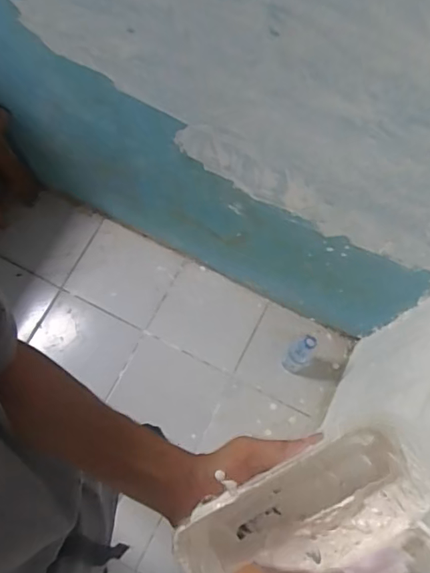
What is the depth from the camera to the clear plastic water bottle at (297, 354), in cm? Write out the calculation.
Opposite edges: (308, 334), (292, 373)
Real size across the view ≈ 11.2 cm
Size in pixels = √((308 - 292)² + (373 - 334)²) = 42 px
Focal length ≈ 500 px
Depth = focal length · real size / size in pixels = 500 · 11.2 / 42 = 133.3 cm
